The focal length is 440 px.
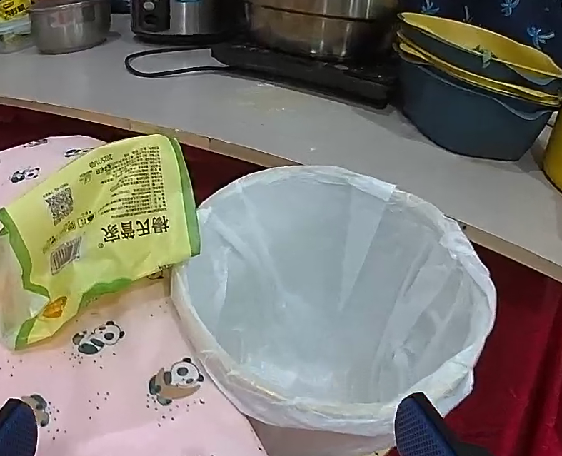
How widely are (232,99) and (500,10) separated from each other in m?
0.549

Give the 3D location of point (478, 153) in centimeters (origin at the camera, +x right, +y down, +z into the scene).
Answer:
(25.0, -9.8, 51.7)

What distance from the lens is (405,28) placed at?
0.512 metres

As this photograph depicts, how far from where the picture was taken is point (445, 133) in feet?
1.690

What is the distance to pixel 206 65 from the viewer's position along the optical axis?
0.695 meters

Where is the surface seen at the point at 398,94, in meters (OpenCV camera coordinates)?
(0.168, -0.188, 0.589)

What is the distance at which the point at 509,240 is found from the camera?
0.383 meters

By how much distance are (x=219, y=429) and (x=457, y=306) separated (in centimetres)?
22.0

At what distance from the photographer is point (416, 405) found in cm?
9.6

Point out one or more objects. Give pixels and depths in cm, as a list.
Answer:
- lined bin [330, 300]: 50.5 cm

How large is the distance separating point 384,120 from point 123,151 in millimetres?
387

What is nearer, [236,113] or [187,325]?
[187,325]

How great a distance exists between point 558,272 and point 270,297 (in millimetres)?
314

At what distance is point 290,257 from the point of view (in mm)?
471

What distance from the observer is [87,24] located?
77.0 cm

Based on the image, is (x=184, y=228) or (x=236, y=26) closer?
(x=184, y=228)

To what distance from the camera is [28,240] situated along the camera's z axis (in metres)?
0.241

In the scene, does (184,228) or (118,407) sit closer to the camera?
(118,407)
